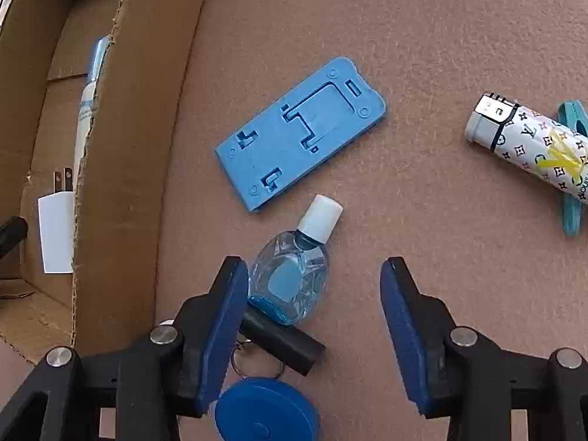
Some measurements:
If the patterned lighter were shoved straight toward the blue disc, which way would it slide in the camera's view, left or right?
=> left
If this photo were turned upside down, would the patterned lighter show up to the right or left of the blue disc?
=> left
